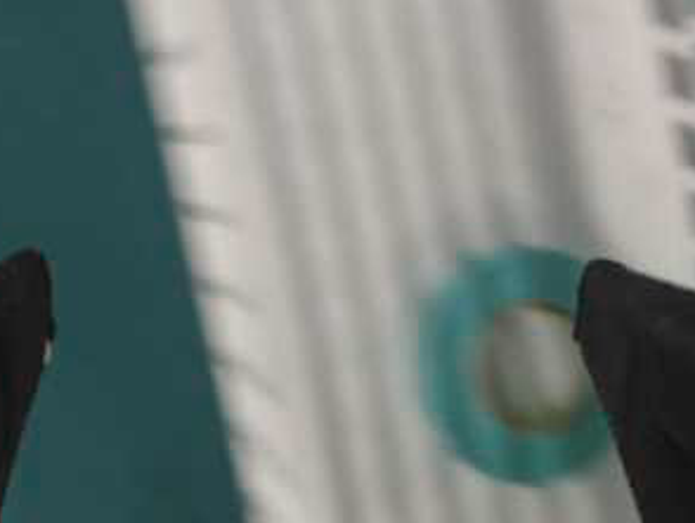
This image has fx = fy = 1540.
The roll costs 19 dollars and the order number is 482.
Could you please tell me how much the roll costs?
19 dollars

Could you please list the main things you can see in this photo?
Teal ring, white ribbed container, dark teal surface, black gripper fingers

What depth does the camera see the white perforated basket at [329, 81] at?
about 0.344 m

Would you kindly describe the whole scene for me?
A teal ring that looks like a roll of tape rests on a white, ribbed surface with openings along its edge. A plain dark teal surface fills the left side, and two black gripper fingers reach in from the left and right edges. The picture is rather blurry.

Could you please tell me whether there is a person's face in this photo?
No, there is no face in the photo.

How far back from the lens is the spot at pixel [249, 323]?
about 0.342 m

